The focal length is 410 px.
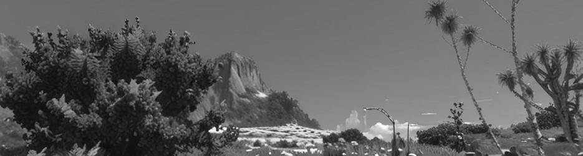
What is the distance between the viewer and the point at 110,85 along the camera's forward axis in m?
6.61

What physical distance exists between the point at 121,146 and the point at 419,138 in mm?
30556

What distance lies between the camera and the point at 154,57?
8.44 metres

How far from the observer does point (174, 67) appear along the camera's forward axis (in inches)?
307

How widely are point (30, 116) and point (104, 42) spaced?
208 cm

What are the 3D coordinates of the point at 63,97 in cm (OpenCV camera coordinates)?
(-363, 31, 648)

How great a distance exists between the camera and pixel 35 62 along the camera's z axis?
757cm

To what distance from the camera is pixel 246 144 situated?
24141mm

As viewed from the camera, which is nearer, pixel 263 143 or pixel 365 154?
pixel 365 154

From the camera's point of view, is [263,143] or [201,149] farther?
[263,143]

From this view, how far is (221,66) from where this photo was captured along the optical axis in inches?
359

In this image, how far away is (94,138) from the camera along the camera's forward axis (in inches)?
269

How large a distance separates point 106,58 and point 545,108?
35.8 meters

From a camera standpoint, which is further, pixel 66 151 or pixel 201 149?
pixel 201 149

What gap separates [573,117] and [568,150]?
31907mm

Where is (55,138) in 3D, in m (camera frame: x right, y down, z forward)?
(-3.99, 1.03, 6.87)

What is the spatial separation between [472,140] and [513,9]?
92.8 ft

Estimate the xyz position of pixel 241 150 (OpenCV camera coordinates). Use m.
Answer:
(-1.68, 2.43, 13.73)

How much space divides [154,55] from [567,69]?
33.4 meters

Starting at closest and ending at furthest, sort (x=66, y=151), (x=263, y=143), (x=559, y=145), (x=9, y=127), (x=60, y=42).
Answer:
(x=559, y=145) → (x=66, y=151) → (x=60, y=42) → (x=9, y=127) → (x=263, y=143)

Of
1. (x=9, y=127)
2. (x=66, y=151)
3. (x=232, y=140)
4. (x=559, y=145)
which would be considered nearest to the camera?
(x=559, y=145)

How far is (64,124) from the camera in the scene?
6773 mm

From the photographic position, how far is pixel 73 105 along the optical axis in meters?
6.87
